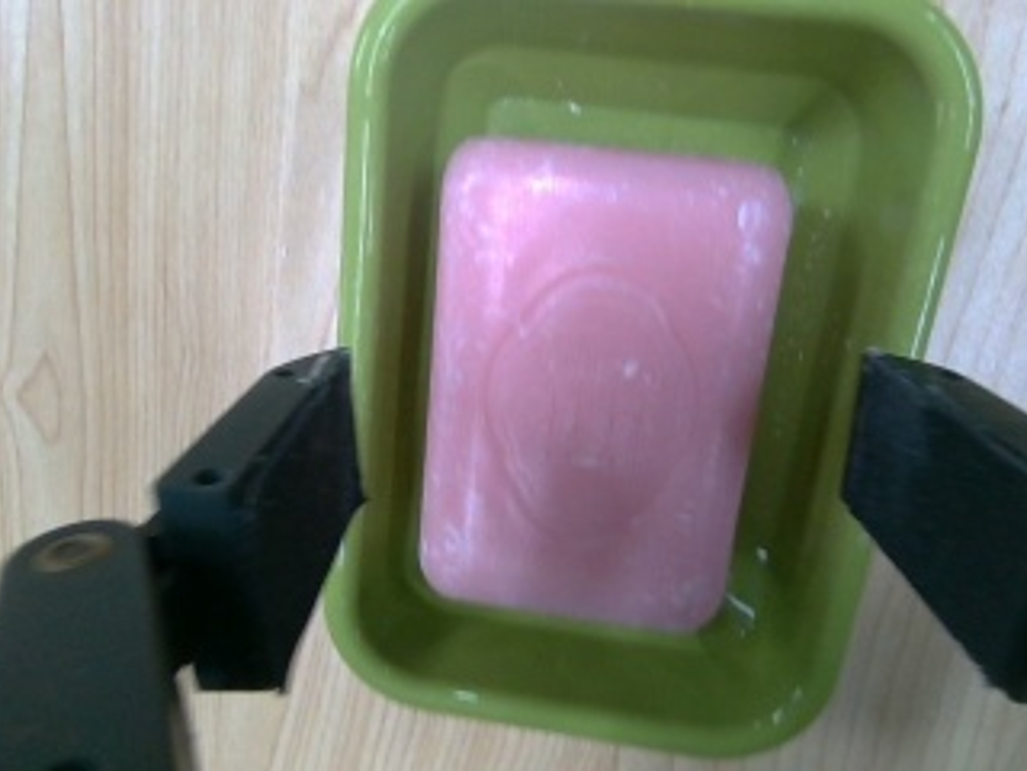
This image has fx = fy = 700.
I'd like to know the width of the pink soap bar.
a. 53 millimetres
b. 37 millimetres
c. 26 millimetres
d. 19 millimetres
a. 53 millimetres
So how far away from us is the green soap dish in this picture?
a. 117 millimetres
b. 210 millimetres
a. 117 millimetres
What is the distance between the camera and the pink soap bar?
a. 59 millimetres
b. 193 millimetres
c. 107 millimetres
c. 107 millimetres
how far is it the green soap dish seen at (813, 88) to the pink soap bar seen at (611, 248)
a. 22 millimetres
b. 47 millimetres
b. 47 millimetres
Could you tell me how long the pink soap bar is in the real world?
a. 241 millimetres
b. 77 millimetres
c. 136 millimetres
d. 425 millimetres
b. 77 millimetres
